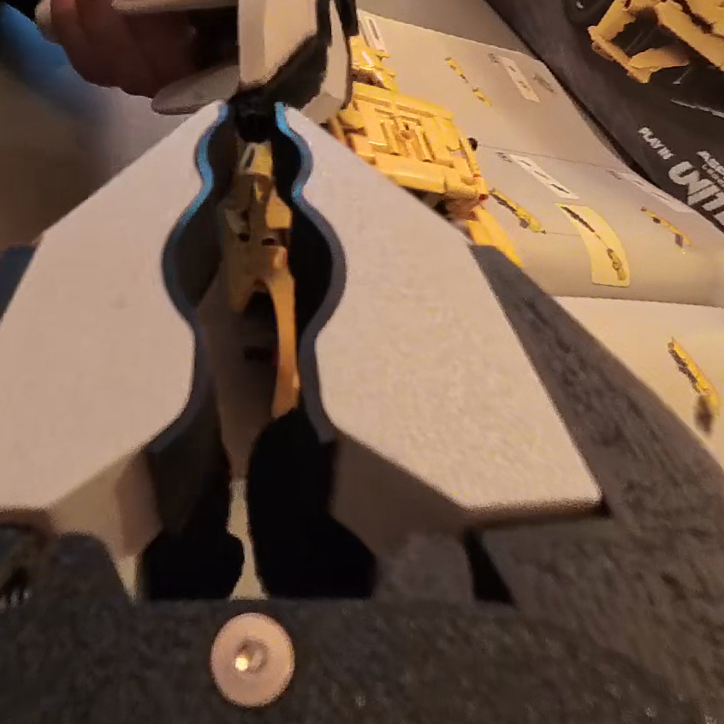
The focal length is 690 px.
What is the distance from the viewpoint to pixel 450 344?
3.32 inches

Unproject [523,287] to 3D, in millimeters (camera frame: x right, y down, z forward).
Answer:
(20, -11, 92)

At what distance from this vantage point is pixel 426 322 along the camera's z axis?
87mm

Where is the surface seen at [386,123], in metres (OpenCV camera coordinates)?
(0.011, -0.102, 0.280)

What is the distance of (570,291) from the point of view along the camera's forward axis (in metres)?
0.37

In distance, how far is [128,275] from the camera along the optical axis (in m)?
0.09

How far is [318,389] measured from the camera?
78 millimetres

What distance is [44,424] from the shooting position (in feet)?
0.23

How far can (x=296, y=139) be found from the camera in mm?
115

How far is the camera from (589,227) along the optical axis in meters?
0.38

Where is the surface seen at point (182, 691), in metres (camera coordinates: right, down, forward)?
(-0.013, 0.022, 0.054)

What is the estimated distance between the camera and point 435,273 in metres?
0.09
